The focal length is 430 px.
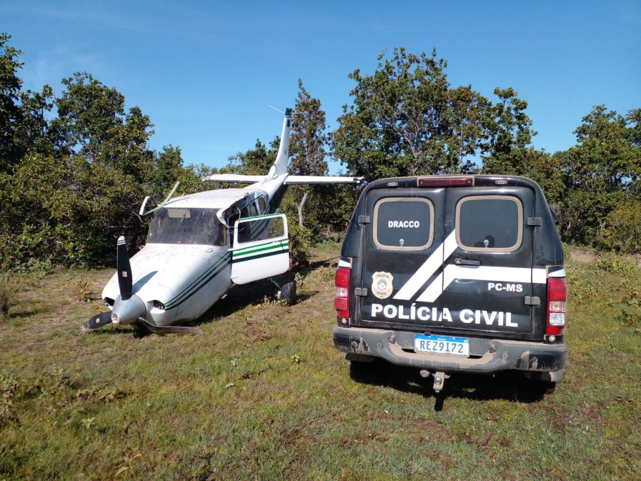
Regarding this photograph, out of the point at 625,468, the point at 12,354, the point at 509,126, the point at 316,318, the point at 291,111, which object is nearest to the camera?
the point at 625,468

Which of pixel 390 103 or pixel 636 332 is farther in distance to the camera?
pixel 390 103

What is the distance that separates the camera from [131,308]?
6.23 m

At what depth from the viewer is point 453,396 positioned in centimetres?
466

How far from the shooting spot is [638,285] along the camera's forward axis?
31.6 feet

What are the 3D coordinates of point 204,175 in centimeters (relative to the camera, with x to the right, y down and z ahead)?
(-502, -283, 1842)

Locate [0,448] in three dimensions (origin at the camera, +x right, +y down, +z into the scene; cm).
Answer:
(-243, 158, 324)

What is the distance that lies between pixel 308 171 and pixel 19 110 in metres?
13.8

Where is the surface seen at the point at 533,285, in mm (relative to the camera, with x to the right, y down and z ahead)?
(1934, 412, 3863)

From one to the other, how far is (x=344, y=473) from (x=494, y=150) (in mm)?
21575

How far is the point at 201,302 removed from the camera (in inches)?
290

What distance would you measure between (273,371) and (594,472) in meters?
3.31

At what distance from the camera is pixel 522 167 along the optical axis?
24312mm

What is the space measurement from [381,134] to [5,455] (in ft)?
71.8

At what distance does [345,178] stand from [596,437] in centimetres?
906

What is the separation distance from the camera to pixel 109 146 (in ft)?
61.9

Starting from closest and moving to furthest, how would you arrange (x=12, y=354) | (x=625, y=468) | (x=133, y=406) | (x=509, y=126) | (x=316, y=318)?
(x=625, y=468), (x=133, y=406), (x=12, y=354), (x=316, y=318), (x=509, y=126)

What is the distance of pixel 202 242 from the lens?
26.1 feet

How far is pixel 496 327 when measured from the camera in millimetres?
3969

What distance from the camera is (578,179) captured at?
24.9 m

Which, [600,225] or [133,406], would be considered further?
[600,225]

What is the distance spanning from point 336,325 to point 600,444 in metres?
2.56

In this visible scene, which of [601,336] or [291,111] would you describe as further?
[291,111]
